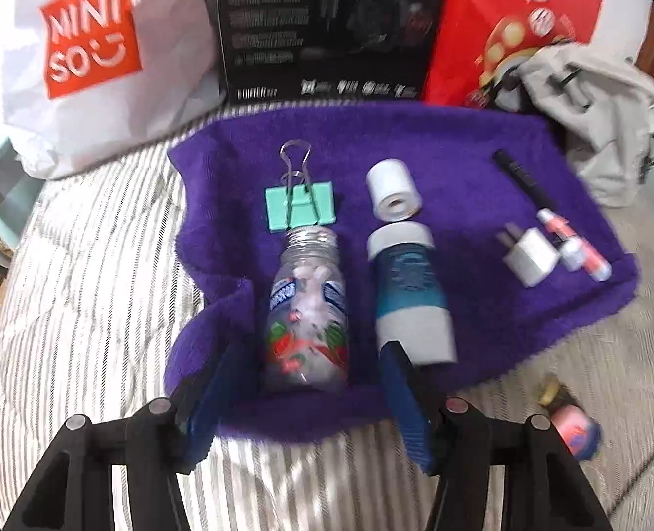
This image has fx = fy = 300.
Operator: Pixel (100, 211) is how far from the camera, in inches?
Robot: ~7.9 in
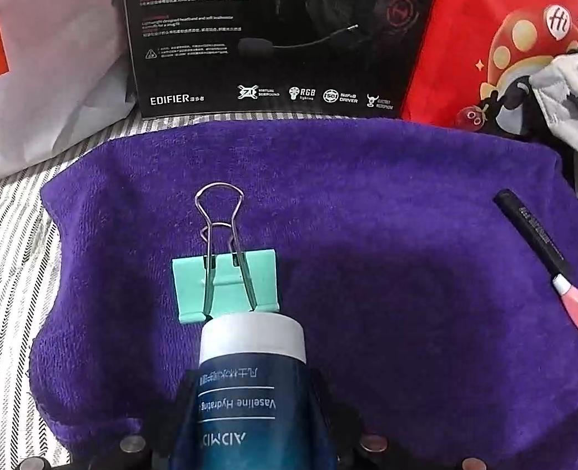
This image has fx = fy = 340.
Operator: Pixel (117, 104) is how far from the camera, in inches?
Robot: ~8.4 in
